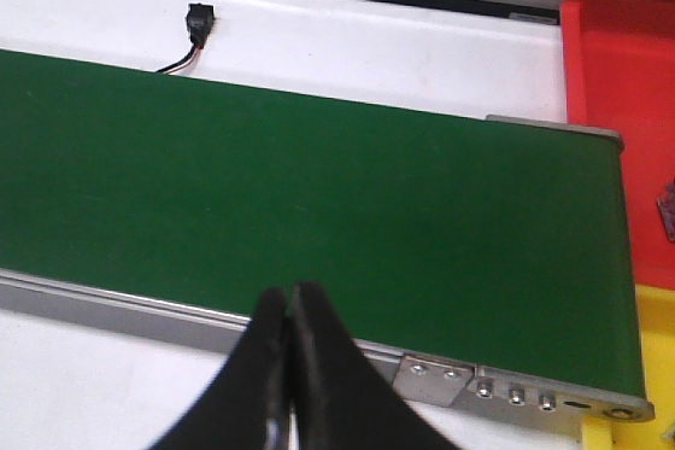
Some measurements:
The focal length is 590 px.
in this photo, which way does the small black connector @ (199,18) have to slide to end up at the yellow tray @ (617,449): right or left?
Answer:
Right.
which direction in depth does the small black connector @ (199,18) travel to get to the yellow tray @ (617,449): farther from the camera or closer to it?
Answer:
Closer.
To bring the small black connector @ (199,18) over to the yellow tray @ (617,449), does the robot need to move it down or up in the image?
Answer:
Down.
